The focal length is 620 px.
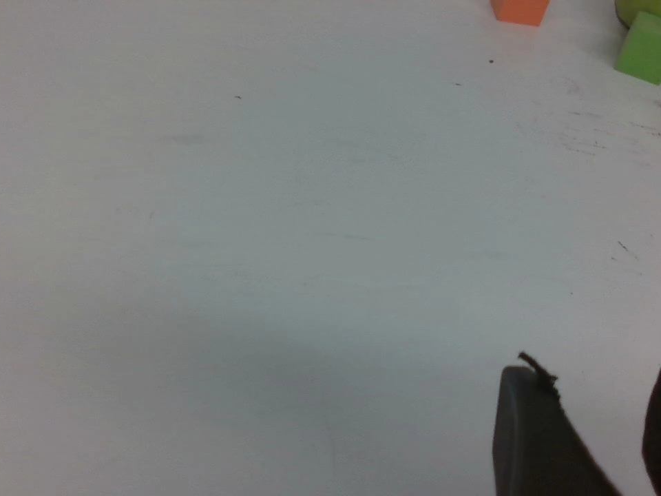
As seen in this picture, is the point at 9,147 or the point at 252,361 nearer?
the point at 252,361

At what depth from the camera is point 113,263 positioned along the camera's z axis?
263 mm

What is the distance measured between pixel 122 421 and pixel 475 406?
12.8 cm

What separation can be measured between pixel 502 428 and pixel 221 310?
163 millimetres

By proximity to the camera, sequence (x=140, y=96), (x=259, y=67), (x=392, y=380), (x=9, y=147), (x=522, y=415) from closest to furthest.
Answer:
(x=522, y=415), (x=392, y=380), (x=9, y=147), (x=140, y=96), (x=259, y=67)

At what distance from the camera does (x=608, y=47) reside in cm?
49.8

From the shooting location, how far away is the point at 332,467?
0.696 ft

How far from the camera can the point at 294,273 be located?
273 mm

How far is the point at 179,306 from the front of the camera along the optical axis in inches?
9.91

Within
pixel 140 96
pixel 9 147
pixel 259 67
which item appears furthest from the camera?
pixel 259 67

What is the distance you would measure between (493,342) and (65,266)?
0.18 meters

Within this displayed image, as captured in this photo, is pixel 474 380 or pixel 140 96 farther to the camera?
pixel 140 96

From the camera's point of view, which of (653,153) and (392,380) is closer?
(392,380)

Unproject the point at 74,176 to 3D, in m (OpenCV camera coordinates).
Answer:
(-0.119, -0.033, 0.297)

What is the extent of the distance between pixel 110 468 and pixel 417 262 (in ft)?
0.51

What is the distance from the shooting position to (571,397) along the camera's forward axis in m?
0.25

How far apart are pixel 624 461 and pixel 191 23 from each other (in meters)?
0.36

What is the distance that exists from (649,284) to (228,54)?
279mm

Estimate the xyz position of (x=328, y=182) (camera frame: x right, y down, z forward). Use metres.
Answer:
(-0.001, -0.034, 0.322)

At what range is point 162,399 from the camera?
221 millimetres

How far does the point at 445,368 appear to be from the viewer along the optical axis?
0.25 meters

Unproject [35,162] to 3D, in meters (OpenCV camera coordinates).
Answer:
(-0.138, -0.040, 0.299)

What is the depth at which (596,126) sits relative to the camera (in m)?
0.41
